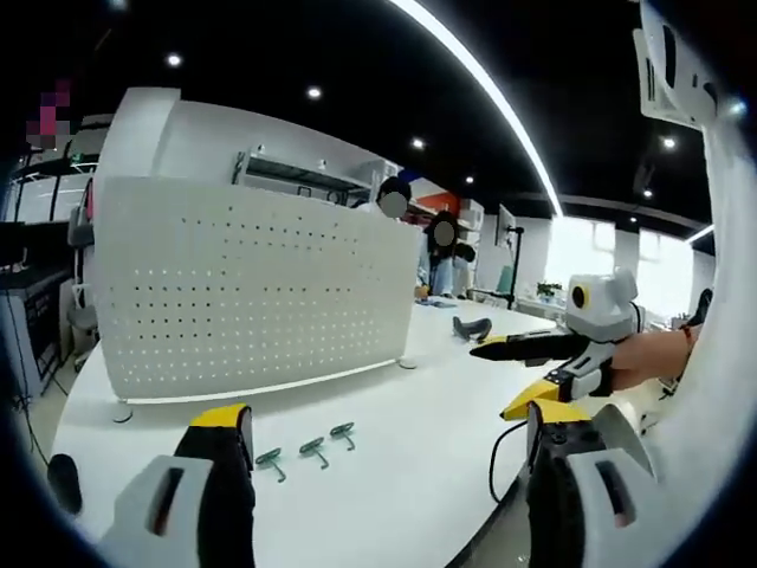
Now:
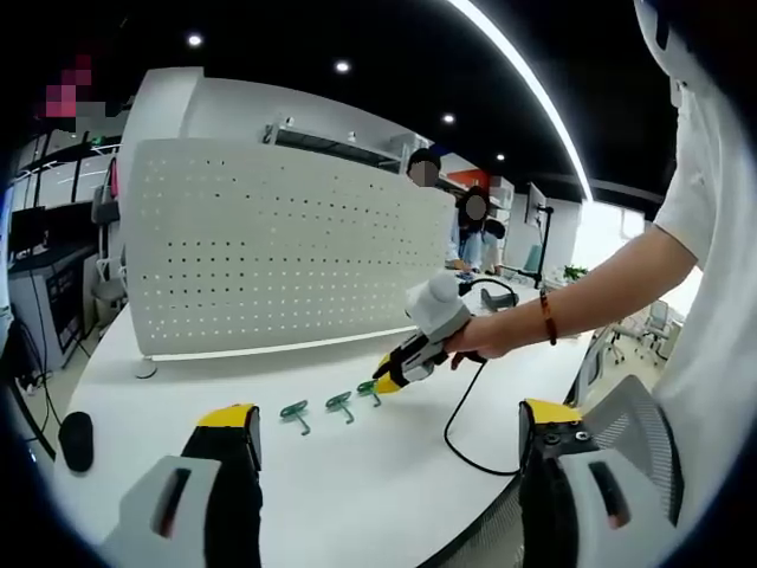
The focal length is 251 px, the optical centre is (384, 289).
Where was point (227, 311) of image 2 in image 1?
[197, 355]
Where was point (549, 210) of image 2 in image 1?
[519, 230]
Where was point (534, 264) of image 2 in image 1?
[506, 285]
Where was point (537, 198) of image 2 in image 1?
[507, 219]
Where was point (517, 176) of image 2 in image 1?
[487, 198]
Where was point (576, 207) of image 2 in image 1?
[547, 224]
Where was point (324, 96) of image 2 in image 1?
[296, 122]
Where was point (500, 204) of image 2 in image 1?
[470, 226]
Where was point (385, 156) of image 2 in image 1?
[354, 184]
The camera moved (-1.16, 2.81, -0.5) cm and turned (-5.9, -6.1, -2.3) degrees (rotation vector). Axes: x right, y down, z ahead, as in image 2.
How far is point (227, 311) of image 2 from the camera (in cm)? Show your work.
In image 1: (197, 355)
Lens distortion: too large to triangulate
Estimated depth ~ 36.7 cm
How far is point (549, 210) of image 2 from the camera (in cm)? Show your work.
In image 1: (519, 230)
Lens distortion: too large to triangulate
Estimated depth ~ 178.0 cm
